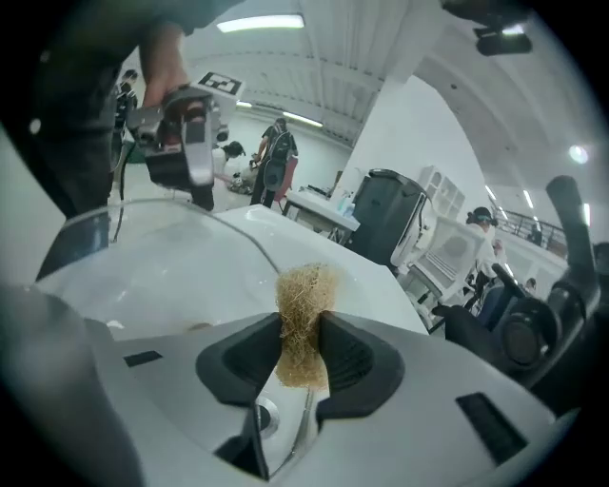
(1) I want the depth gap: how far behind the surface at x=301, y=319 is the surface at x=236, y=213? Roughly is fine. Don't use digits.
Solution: twenty centimetres
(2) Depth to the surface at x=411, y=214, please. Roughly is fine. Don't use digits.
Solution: one hundred fourteen centimetres
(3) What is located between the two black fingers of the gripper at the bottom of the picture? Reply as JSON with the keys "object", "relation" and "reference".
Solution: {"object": "tan fibrous scrubber", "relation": "between", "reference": "black gripper fingers"}
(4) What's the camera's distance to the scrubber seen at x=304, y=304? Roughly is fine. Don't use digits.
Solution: nine centimetres
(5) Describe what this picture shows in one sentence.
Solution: A gripper with black fingers holds a tan, fibrous scrubber over a glossy white surface in a bright room where several people are in the background.
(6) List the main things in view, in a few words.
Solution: Grippers, scrubber, white surface, people, black bin, white chair, ceiling lights
